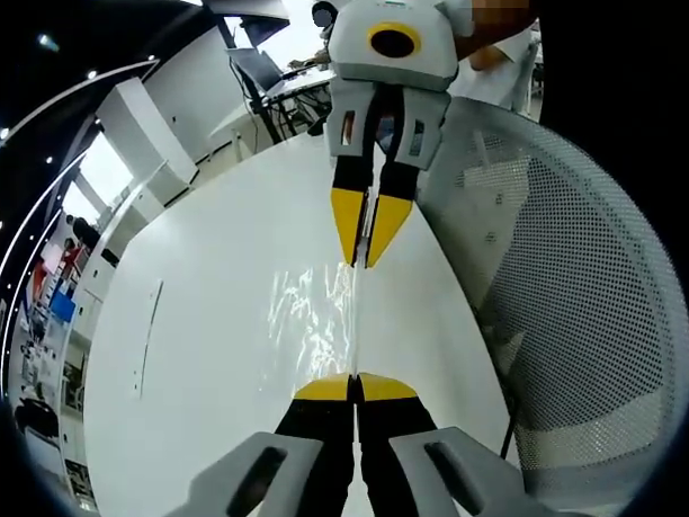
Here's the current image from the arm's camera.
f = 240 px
Find the depth of the white table near column 197, row 364. (in cm) Return JSON. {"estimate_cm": 28.7}
The spot at pixel column 432, row 137 — depth? (in cm) Return JSON. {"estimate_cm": 13.7}
Tell me how far into the scene the spot at pixel column 195, row 393 sits, measured from the camera. (in cm) Return JSON. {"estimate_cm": 25.7}
delta depth the spot at pixel column 224, row 143 vs the spot at pixel column 329, row 397? (in cm) Return JSON. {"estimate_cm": 373.5}
In terms of depth, which comes first from the camera: the spot at pixel column 306, row 409 or the spot at pixel column 229, row 252? Return JSON. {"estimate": "spot at pixel column 306, row 409"}
How far off is the spot at pixel column 488, row 275 from whoever took this picture? (in cm) Return JSON. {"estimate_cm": 23.1}
